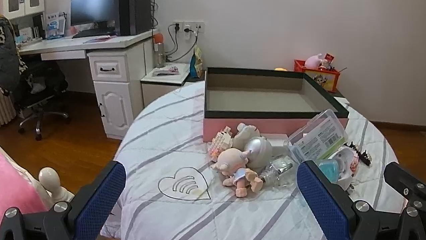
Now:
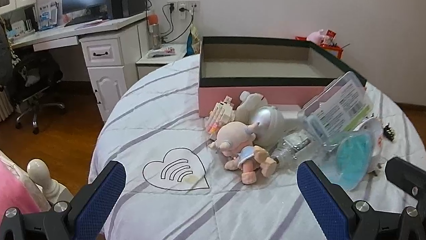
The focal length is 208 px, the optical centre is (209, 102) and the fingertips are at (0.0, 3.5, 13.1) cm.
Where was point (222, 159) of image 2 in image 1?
[221, 178]
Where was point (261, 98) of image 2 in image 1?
[254, 129]
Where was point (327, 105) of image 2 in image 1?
[308, 137]
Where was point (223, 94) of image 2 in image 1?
[223, 125]
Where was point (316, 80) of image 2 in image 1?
[303, 114]
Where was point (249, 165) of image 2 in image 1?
[242, 182]
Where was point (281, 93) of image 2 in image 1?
[273, 124]
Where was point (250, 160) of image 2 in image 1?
[243, 179]
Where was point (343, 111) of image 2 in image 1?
[320, 142]
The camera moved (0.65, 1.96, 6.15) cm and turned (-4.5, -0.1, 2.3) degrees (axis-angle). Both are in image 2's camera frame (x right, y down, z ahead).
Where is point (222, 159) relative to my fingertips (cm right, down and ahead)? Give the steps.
Same point in image 1: (221, 178)
Lens distortion: small
With the camera's turn undone = (221, 178) rotated by (4.5, 0.1, -2.3) degrees = (224, 159)
Shift in x = 224 - 222 = 2 px, too small to triangulate
Estimated depth ≈ 22.0 cm
Right of the camera ≈ 1.4 cm
Down from the camera ≈ 6.3 cm
Offset = (right, down, depth) - fingertips = (1.4, 6.3, 22.0) - (0.0, 3.5, 13.1) = (1.4, 2.8, 8.9) cm
If I closed now, would that point be between the fingertips? no
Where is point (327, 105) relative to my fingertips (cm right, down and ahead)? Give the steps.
Same point in image 1: (308, 137)
Lens distortion: too large to triangulate
Estimated depth ≈ 21.0 cm
Right of the camera ≈ 13.5 cm
Down from the camera ≈ 0.4 cm
Offset = (right, down, depth) - fingertips = (13.5, 0.4, 21.0) - (0.0, 3.5, 13.1) = (13.5, -3.1, 7.9) cm
If I closed now, would that point be between the fingertips? no
